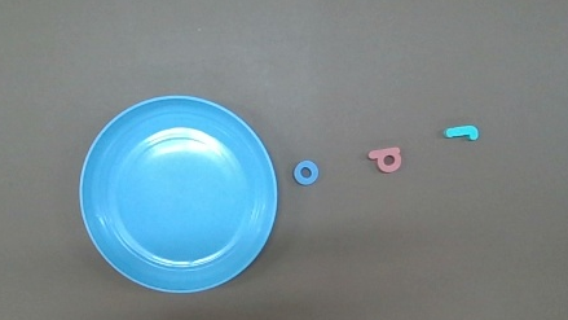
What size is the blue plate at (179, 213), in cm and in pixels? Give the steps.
Physical span ~ 19.9 cm
Opposite edges: (84, 163), (273, 226)
Span in pixels = sqrt((273 - 84)**2 + (226 - 163)**2) = 199 px
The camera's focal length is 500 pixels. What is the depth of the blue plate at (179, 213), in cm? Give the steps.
Distance from the camera = focal length * physical span / span in pixels = 500 * 19.9 / 199 = 50.0 cm
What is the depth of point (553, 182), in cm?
52.7
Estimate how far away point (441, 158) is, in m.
0.523
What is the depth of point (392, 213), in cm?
53.1
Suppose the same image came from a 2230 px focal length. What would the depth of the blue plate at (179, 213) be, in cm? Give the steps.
Distance from the camera = focal length * physical span / span in pixels = 2230 * 19.9 / 199 = 223.0 cm
